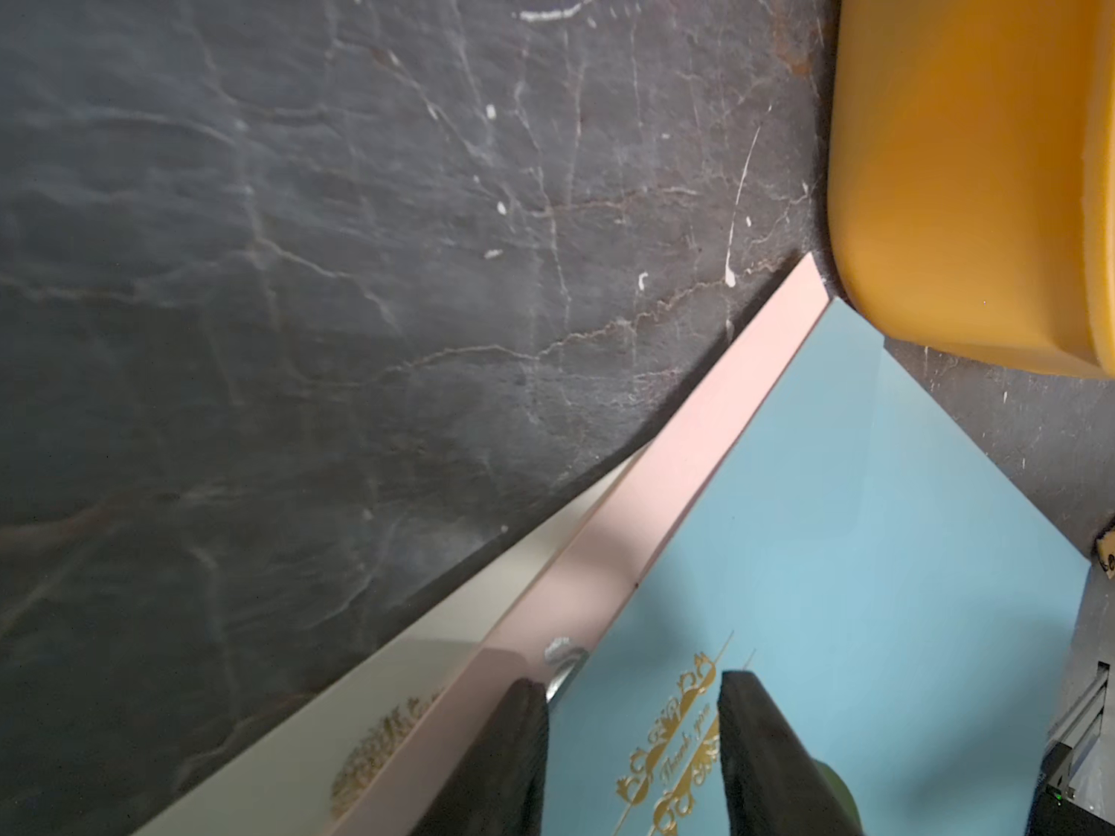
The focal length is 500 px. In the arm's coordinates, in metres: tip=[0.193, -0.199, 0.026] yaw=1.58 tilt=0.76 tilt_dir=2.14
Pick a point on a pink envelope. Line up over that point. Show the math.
Pink envelope: at (576, 596)
Spot straight below the gripper: (613, 695)
Error right in the picture ≈ -0.005 m
Error up in the picture ≈ 0.018 m
Picture right, in the arm's axes = (cos(yaw), sin(yaw)) = (cos(1.58), sin(1.58)) = (-0.009, 1.000)
Picture up, in the arm's axes = (-sin(yaw), cos(yaw)) = (-1.000, -0.009)
Move = error right · picture right + error up · picture up = -0.005 · (-0.009, 1.000) + 0.018 · (-1.000, -0.009) = (-0.018, -0.005) m
Goal = tip + move = (0.193, -0.199) + (-0.018, -0.005) = (0.175, -0.204) m
Length of the move = √((-0.018)² + (-0.005)²) = 0.019 m
Lined up already (within 0.02 m)? 0.019 < 0.02, so yes
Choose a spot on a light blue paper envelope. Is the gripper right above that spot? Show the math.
Light blue paper envelope: at (858, 555)
Spot straight below the gripper: (613, 695)
Error right in the picture ≈ 0.088 m
Error up in the picture ≈ 0.009 m
Picture right, in the arm's axes = (cos(yaw), sin(yaw)) = (cos(1.58), sin(1.58)) = (-0.009, 1.000)
Picture up, in the arm's axes = (-sin(yaw), cos(yaw)) = (-1.000, -0.009)
Move = error right · picture right + error up · picture up = 0.088 · (-0.009, 1.000) + 0.009 · (-1.000, -0.009) = (-0.010, 0.088) m
Goal = tip + move = (0.193, -0.199) + (-0.010, 0.088) = (0.183, -0.111) m
Length of the move = √((-0.010)² + 0.088²) = 0.089 m
Lined up (within 0.02 m)? 0.089 ≥ 0.02, so no
